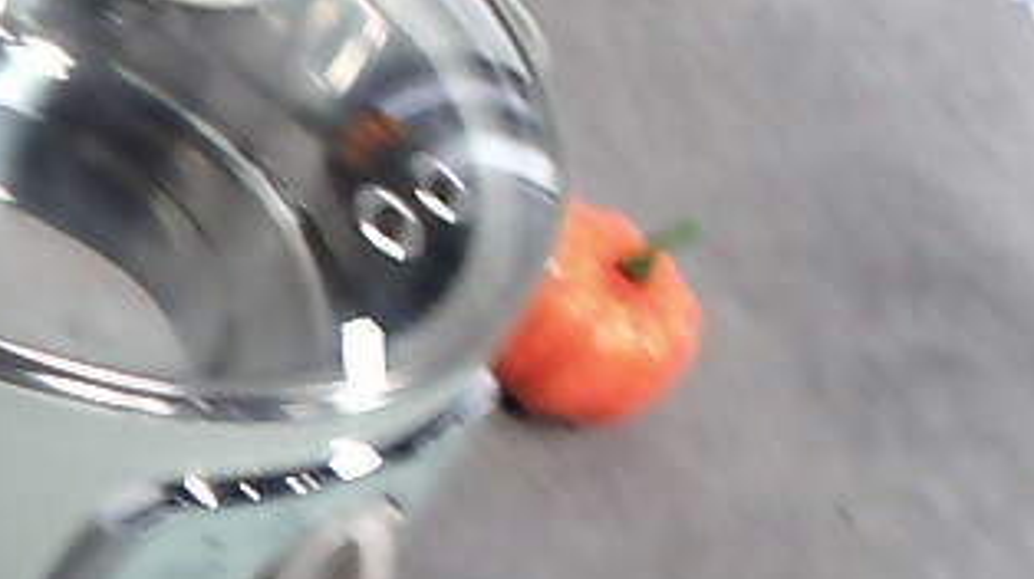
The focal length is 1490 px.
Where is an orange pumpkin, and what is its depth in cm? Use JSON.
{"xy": [604, 340], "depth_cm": 51.1}
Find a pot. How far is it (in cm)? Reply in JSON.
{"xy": [11, 225], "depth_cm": 47.0}
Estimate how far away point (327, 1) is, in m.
0.438
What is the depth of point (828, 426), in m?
0.609
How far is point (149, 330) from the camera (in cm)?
46.8
